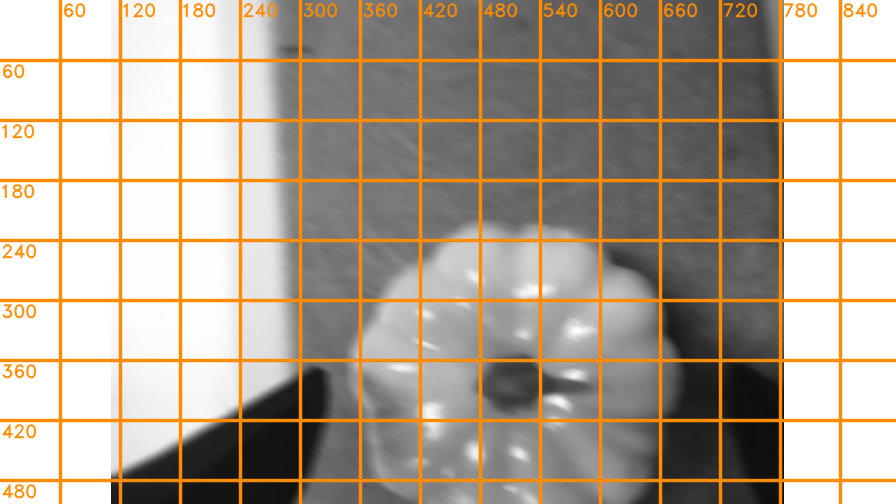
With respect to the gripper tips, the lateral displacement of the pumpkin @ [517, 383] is 0.003 m to the left.
